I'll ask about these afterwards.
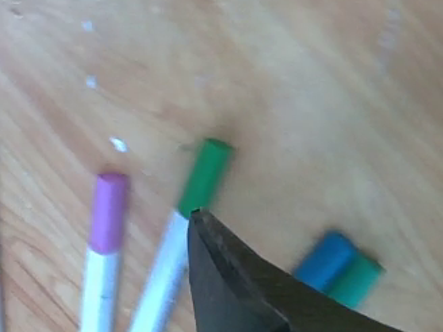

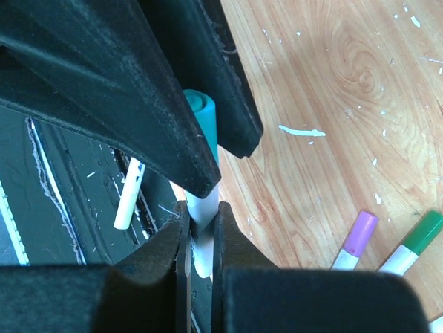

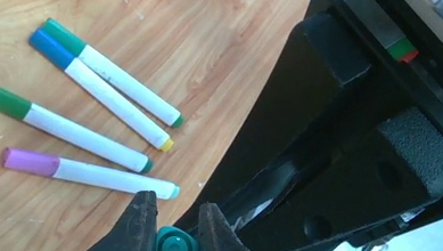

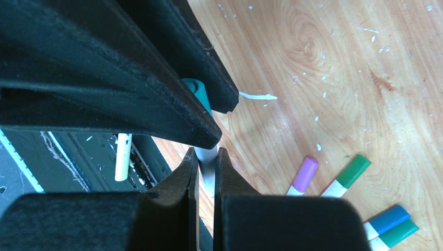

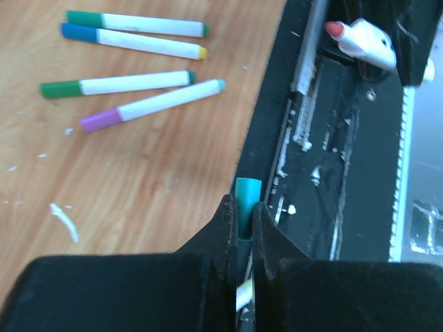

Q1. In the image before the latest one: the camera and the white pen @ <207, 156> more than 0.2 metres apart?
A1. No

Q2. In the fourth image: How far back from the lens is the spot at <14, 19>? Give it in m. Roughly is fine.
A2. 0.04

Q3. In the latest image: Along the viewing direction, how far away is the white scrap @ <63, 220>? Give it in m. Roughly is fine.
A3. 0.23

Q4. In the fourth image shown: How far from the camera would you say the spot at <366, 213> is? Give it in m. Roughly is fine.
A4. 0.21

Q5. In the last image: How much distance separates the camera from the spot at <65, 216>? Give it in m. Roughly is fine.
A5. 0.23

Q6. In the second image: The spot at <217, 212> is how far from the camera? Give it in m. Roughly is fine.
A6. 0.12

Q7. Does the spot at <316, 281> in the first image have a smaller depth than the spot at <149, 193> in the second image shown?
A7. Yes

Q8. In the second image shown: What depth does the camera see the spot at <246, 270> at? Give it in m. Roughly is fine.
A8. 0.03

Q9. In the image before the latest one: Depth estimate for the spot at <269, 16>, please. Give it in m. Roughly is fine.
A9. 0.18

